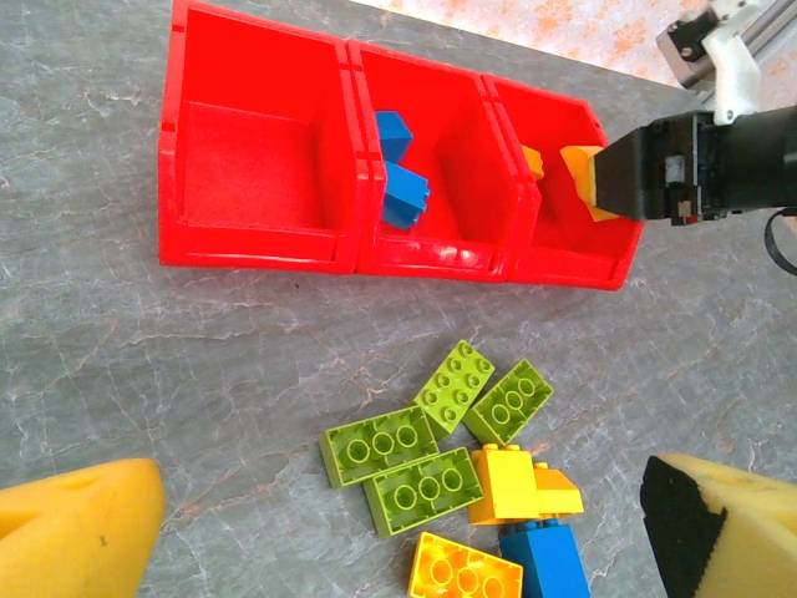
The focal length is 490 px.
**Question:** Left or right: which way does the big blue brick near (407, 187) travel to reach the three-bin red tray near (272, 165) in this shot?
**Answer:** left

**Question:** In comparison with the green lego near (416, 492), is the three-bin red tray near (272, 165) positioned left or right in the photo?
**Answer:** left

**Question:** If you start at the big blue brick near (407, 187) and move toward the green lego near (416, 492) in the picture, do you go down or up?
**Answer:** down

